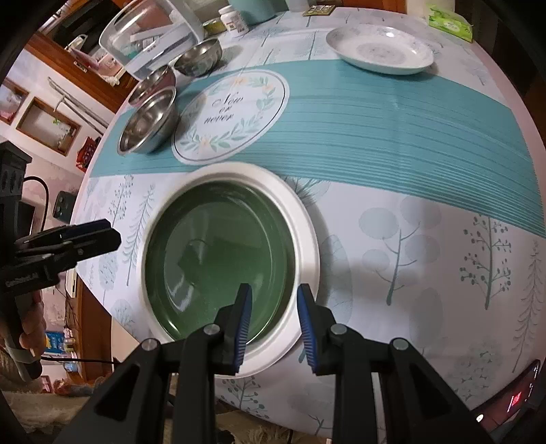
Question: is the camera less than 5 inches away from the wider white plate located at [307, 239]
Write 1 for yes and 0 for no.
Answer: 0

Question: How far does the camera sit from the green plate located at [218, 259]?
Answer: 8.1 inches.

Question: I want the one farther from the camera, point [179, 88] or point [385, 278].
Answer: Point [179, 88] is further.

